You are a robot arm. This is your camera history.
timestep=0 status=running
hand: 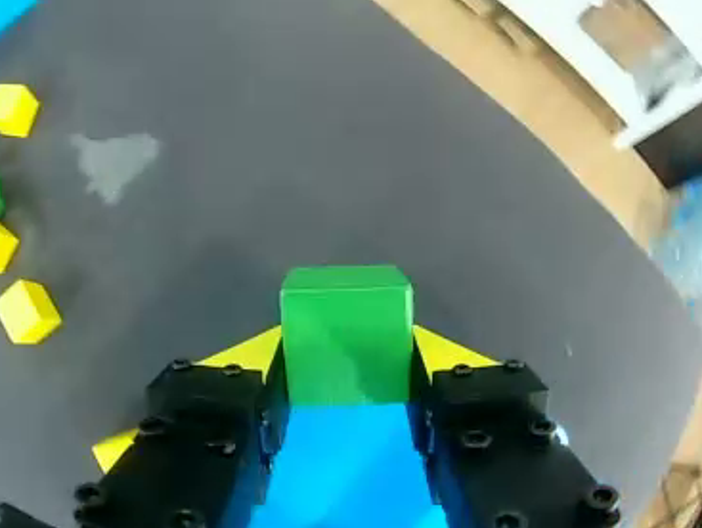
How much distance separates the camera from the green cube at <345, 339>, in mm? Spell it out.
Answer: one hundred nine millimetres
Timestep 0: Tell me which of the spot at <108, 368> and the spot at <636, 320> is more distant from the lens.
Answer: the spot at <636, 320>
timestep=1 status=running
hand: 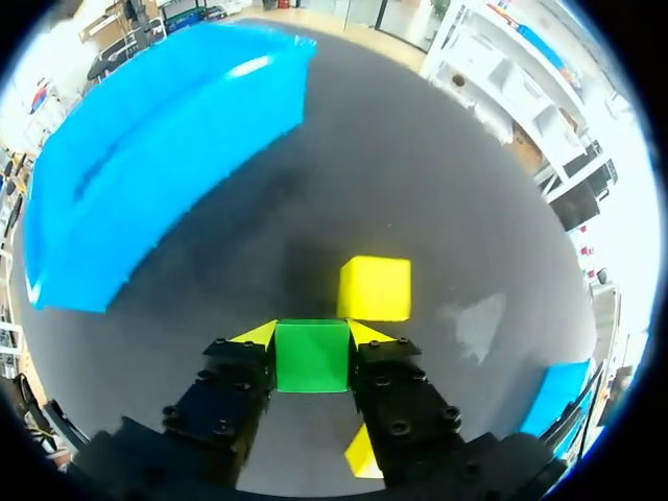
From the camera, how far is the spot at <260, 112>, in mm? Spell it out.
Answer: one hundred fourteen millimetres
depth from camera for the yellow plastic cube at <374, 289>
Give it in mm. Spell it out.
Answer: ninety-seven millimetres
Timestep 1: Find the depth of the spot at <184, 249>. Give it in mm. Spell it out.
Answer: one hundred twenty-two millimetres
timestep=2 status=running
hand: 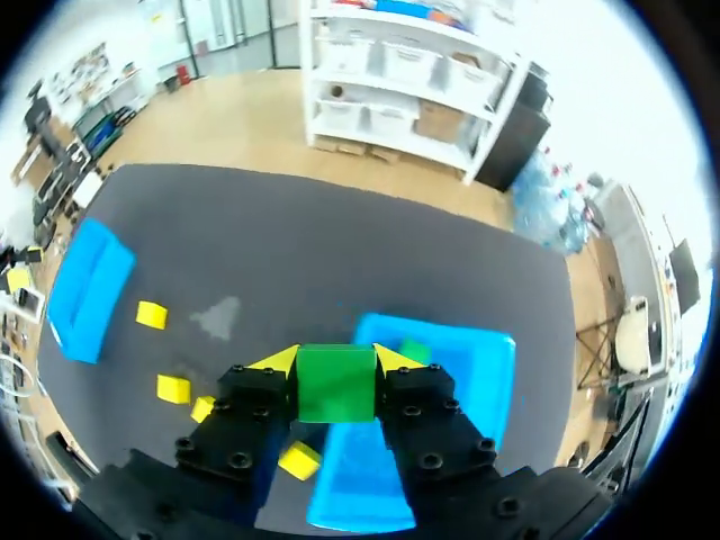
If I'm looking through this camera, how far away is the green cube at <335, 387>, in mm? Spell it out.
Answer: ninety-one millimetres
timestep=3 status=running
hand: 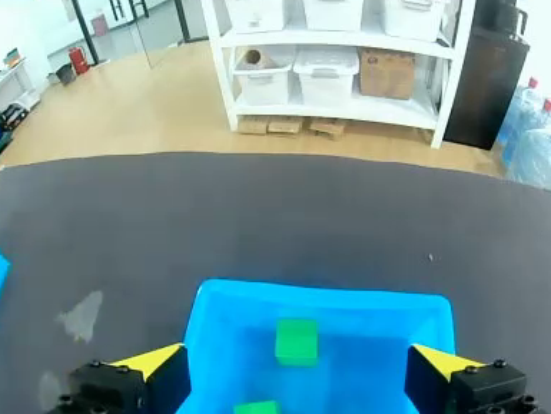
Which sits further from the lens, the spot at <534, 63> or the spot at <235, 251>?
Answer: the spot at <534, 63>
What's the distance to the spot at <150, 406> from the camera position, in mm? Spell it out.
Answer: seventy-three millimetres
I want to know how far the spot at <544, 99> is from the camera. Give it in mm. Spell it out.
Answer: nine hundred sixty-seven millimetres
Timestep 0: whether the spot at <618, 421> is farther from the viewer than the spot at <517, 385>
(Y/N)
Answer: Y
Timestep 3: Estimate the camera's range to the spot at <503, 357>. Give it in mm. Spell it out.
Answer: one hundred eighty-three millimetres
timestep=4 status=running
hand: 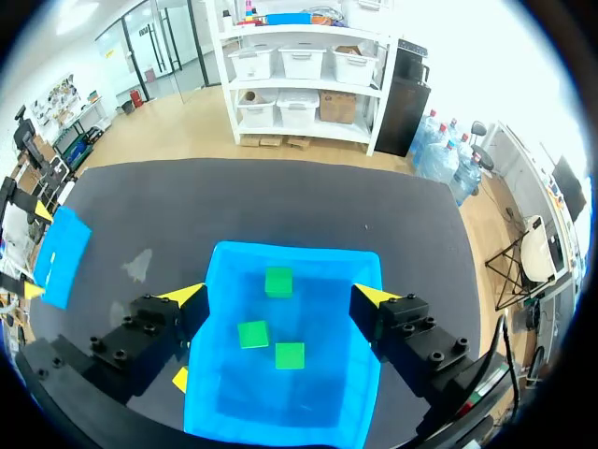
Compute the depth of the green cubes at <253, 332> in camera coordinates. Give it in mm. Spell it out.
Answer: one hundred seventy-nine millimetres
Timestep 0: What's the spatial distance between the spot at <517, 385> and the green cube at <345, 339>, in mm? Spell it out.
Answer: forty-seven millimetres
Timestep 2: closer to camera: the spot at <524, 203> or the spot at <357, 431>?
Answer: the spot at <357, 431>
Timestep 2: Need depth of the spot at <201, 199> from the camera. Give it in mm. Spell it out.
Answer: three hundred fifty-four millimetres
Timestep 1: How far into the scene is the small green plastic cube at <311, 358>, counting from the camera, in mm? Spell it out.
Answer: eighty-two millimetres
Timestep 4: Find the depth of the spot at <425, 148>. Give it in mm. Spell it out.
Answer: one thousand ninety-one millimetres
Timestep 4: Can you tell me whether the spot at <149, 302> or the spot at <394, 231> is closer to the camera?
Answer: the spot at <149, 302>
